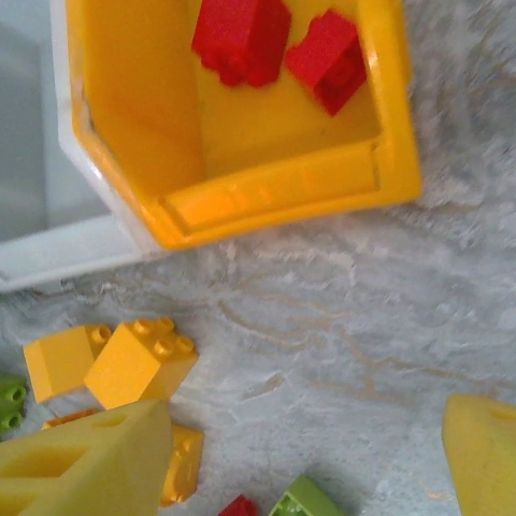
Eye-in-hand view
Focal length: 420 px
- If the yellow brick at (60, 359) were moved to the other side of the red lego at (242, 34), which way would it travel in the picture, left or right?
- right
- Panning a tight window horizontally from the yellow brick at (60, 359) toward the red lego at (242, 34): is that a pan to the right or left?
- right
